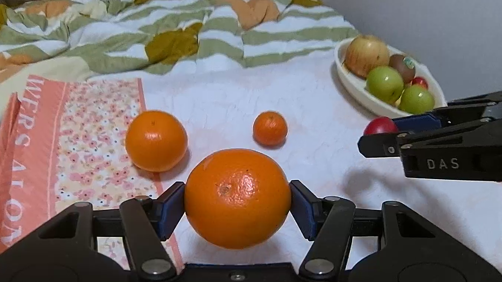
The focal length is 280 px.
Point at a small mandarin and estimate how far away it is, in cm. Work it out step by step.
Location: (270, 128)
Edges: (270, 111), (270, 148)
Apparent size = 148 - 111 = 37 px
True size ≈ 3.9 cm
Distance = focal length × true size / apparent size = 280 × 3.9 / 37 = 29.5 cm
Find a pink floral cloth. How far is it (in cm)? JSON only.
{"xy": [52, 133], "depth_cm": 27.0}
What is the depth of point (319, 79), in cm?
39.1
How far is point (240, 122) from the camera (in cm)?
31.4
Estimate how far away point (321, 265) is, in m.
0.06
